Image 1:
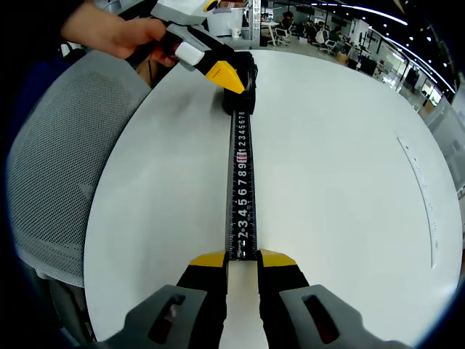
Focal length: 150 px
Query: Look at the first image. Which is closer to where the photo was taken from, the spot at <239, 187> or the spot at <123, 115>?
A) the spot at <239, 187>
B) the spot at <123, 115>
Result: A)
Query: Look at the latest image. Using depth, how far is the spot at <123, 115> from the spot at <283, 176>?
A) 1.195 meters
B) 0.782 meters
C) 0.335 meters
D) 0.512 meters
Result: C)
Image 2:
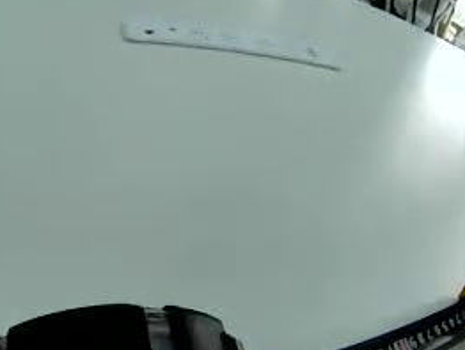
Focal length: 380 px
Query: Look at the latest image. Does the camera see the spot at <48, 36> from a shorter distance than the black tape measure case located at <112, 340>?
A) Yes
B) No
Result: B)
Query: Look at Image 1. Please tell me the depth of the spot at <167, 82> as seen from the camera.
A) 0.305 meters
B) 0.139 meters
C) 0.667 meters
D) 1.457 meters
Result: A)
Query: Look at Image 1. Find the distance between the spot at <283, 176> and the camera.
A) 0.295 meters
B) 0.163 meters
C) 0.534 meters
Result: B)
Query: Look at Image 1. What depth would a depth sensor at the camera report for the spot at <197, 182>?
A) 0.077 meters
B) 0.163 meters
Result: B)
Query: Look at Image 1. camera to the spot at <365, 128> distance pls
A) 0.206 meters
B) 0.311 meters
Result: A)
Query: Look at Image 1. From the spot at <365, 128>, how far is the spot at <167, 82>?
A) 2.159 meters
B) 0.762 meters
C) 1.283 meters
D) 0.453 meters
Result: D)
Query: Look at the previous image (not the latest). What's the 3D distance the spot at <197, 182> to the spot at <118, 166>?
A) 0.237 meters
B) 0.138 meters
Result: B)
